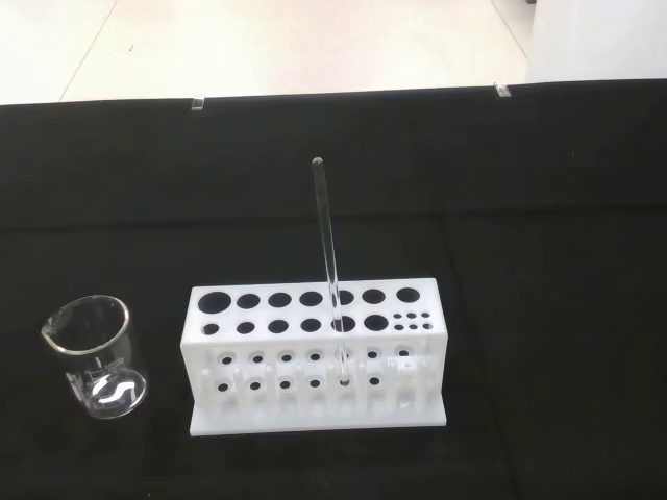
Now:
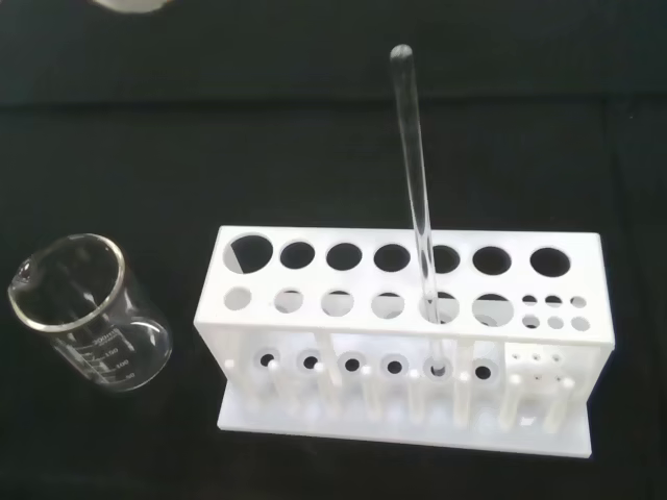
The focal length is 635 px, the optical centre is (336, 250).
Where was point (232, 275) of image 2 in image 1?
[205, 315]
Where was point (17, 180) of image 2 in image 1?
[8, 282]
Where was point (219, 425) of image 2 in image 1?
[191, 432]
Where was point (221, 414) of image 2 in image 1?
[191, 424]
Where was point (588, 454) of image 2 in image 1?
[445, 422]
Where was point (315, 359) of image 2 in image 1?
[258, 384]
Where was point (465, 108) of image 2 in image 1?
[350, 221]
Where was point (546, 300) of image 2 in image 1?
[407, 315]
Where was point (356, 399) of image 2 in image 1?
[290, 405]
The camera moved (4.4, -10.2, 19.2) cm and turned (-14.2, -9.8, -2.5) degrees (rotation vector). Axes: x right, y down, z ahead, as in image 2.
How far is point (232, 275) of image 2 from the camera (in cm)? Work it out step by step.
Same point in image 1: (205, 315)
Lens distortion: small
Without the rotation = (205, 315) rotated by (14.2, 9.8, 2.5) degrees = (316, 153)
Disparity in y = 153 - 275 = -122 px
Pixels from centre = 153 - 250 = -97 px
Depth = (focal length · move down - pixels from centre · move ahead) / disparity = (635 · (-10.2) - (-97) · 19.2) / (-122) = (-6477 - (-1862.4)) / (-122) = -4614.6 / (-122) = 37.8 cm
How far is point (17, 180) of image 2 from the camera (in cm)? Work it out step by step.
Same point in image 1: (8, 282)
Lens distortion: small
Without the rotation = (8, 282) rotated by (14.2, 9.8, 2.5) degrees = (133, 114)
Disparity in x = 133 - 17 = 116 px
Pixels from centre = 133 - 336 = -203 px
Depth = (focal length · move right - pixels from centre · move ahead) / disparity = (635 · 4.4 - (-203) · 19.2) / 116 = (2794 - (-3897.6)) / 116 = 6691.6 / 116 = 57.7 cm
